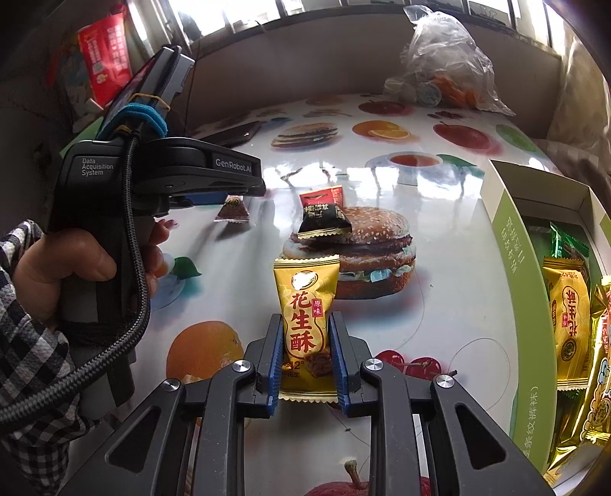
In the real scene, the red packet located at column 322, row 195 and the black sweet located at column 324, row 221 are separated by 3 cm, point to point.
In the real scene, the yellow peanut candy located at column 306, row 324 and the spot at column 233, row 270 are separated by 9 cm, point to point.
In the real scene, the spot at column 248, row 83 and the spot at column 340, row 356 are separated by 61 cm, point to point.
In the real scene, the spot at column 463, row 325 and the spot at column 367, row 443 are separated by 8 cm, point to point.
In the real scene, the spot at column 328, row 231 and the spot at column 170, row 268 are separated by 15 cm, point to point.
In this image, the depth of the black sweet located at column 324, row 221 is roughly 16 cm.
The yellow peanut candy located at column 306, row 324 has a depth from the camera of 11 cm.
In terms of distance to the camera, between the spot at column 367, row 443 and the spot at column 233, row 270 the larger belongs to the spot at column 233, row 270.
